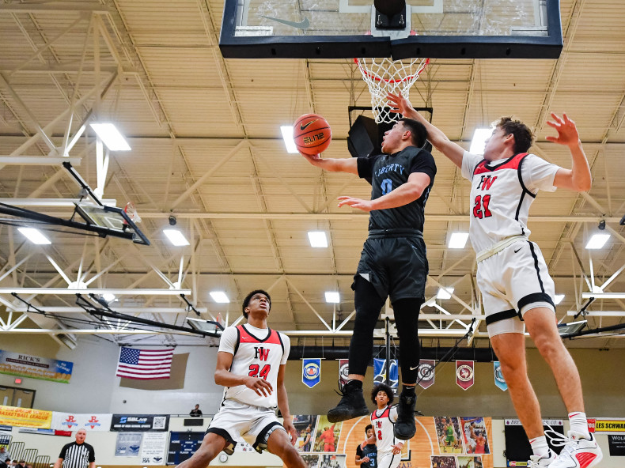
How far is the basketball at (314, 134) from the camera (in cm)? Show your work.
Endpoints: (312, 113), (312, 155)
Real size: about 30.2 cm
Size in pixels = 155 - 113 = 42 px
Focal length: about 600 px
Depth = focal length * real size / size in pixels = 600 * 30.2 / 42 = 431.4 cm
